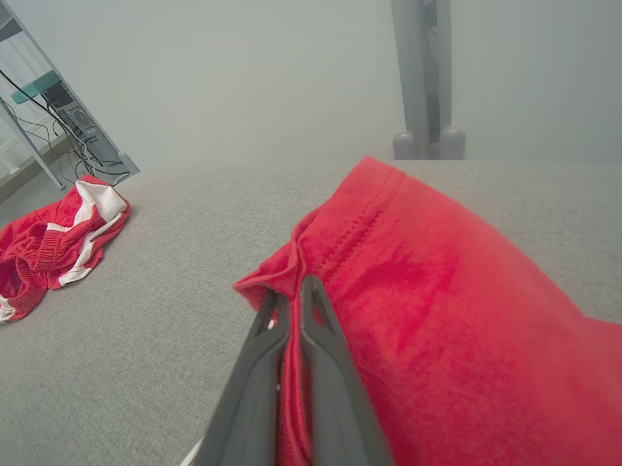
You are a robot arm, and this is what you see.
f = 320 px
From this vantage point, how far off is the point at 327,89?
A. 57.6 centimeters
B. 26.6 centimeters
A. 57.6 centimeters
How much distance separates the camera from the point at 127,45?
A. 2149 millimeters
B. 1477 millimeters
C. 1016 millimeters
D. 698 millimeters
D. 698 millimeters
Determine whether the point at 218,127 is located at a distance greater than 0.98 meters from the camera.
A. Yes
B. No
B. No
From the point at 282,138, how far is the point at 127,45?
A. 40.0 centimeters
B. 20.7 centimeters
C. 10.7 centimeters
A. 40.0 centimeters
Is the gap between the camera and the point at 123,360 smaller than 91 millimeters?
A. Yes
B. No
B. No
